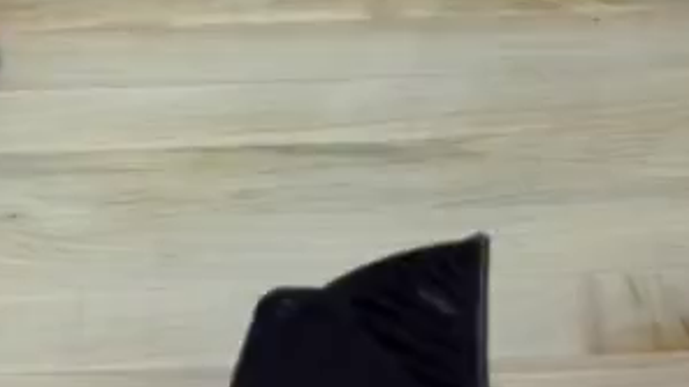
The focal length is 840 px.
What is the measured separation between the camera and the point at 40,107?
580 mm

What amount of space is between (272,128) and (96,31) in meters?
0.147

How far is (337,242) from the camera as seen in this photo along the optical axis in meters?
0.504

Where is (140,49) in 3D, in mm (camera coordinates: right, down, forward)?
(-131, -95, 588)

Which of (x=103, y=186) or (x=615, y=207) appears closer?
(x=615, y=207)

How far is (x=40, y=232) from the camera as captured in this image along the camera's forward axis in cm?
54.1

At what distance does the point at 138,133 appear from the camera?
55.9 centimetres

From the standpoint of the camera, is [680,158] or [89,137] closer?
[680,158]

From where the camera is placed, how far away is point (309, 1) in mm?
582

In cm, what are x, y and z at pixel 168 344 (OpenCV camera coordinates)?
(-9.6, 8.4, 49.7)

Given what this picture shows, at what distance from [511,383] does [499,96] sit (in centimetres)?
18.2

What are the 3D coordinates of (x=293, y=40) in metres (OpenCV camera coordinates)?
(-0.032, -0.101, 0.570)

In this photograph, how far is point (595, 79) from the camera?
51.9 centimetres

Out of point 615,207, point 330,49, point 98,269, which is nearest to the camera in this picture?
point 615,207

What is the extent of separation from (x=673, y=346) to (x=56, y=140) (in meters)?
0.396

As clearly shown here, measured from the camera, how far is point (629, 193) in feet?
1.586

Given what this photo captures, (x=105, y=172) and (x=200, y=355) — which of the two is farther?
(x=105, y=172)

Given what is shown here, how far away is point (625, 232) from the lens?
1.555 ft

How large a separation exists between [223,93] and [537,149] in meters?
0.204

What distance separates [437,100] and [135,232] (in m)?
0.198

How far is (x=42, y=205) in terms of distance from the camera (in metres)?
0.549

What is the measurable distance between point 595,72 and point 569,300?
15.3cm

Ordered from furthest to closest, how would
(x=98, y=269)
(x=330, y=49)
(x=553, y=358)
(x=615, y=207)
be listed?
1. (x=330, y=49)
2. (x=98, y=269)
3. (x=615, y=207)
4. (x=553, y=358)
